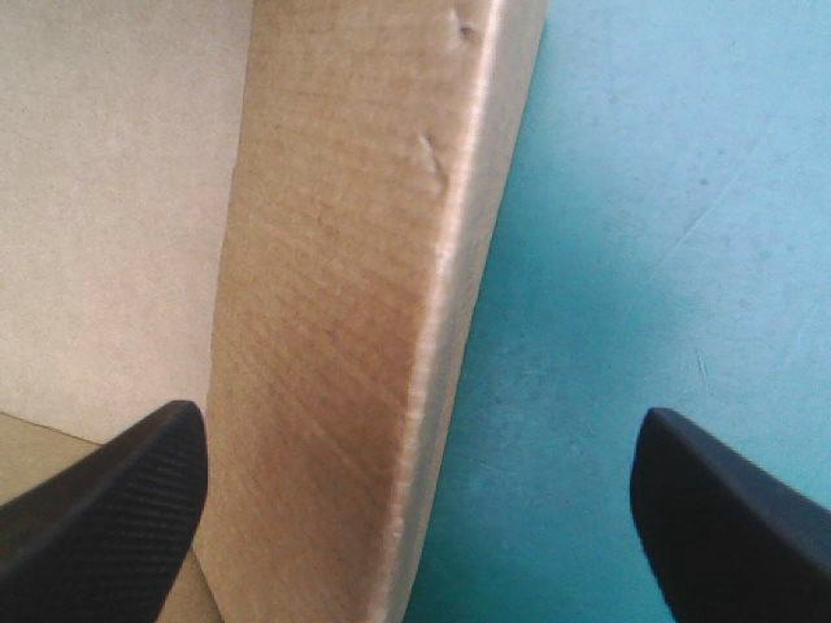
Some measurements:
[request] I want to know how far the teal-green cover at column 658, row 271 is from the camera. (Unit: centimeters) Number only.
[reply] 20
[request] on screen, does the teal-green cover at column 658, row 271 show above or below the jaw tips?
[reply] above
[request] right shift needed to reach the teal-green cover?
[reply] yes
